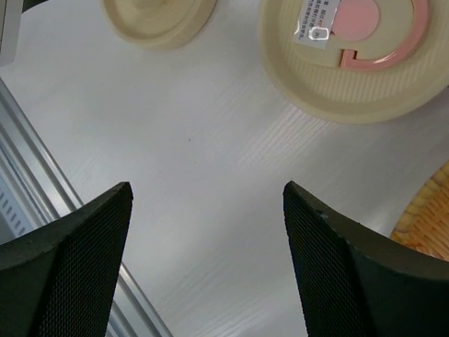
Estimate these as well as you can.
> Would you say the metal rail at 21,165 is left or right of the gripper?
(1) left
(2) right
1
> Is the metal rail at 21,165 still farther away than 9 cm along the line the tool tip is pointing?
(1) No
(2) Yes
2
